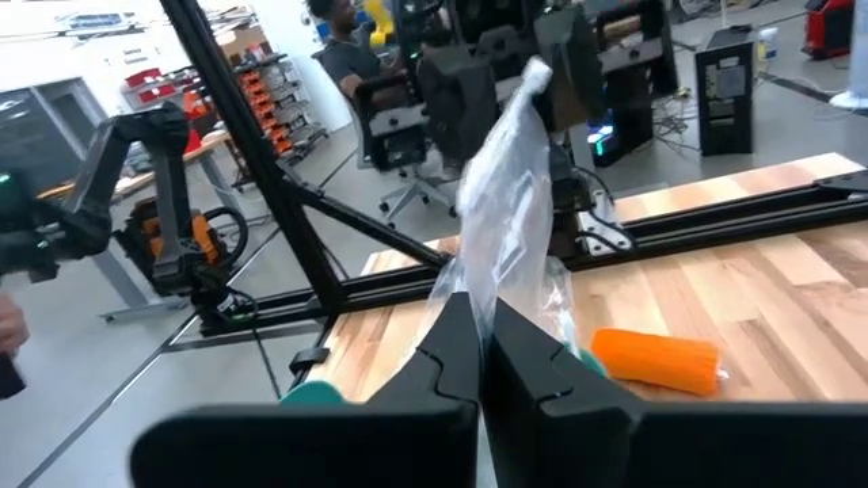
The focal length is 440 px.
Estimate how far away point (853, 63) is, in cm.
230.3
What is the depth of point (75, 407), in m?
2.307
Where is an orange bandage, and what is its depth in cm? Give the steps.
Location: (655, 359)
Endpoints: (648, 385), (658, 335)
Apparent span = sqrt((658 - 648)**2 + (385 - 335)**2) = 51 px
Physical span ~ 4.7 cm
Distance = focal length * physical span / apparent span = 440 * 4.7 / 51 = 40.5 cm
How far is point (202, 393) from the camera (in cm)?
206.3
